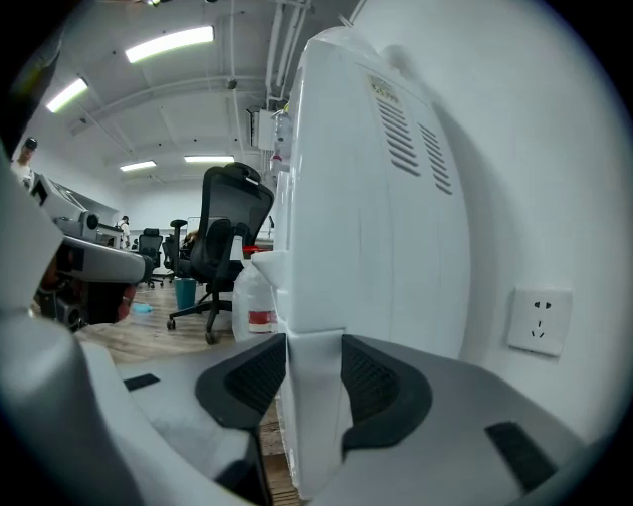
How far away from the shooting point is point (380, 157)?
0.130 m

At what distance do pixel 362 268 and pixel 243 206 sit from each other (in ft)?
3.239

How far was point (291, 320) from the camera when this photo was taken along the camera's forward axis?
9.6 centimetres

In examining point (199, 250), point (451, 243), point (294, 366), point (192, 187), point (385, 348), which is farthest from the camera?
point (192, 187)

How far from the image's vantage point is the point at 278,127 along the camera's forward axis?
0.187m

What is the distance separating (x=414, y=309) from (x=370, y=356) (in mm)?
86

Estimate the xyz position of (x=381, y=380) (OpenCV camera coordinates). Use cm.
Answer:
(3.3, 6.3, 5.9)

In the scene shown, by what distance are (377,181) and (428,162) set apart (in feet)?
0.384

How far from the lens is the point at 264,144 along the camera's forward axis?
2.505 metres

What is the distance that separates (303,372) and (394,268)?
11.3 centimetres

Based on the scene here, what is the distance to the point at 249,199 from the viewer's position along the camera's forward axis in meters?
0.916

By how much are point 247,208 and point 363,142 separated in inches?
37.88

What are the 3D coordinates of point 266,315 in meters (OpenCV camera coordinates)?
(-0.204, 0.256, 0.575)

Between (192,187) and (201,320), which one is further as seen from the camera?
(192,187)

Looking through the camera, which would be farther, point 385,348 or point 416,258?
point 416,258

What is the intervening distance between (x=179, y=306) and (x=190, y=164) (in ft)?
13.583

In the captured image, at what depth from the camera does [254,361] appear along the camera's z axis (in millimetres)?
68

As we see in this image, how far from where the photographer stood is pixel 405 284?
124 millimetres

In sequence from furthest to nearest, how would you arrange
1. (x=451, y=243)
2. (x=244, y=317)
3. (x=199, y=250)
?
(x=199, y=250) > (x=244, y=317) > (x=451, y=243)

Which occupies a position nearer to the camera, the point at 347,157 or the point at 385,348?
the point at 385,348

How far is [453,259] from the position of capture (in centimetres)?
16.0

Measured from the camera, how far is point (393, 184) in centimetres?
13.1

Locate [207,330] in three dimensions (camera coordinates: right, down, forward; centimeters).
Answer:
(-59.9, 42.2, 66.7)
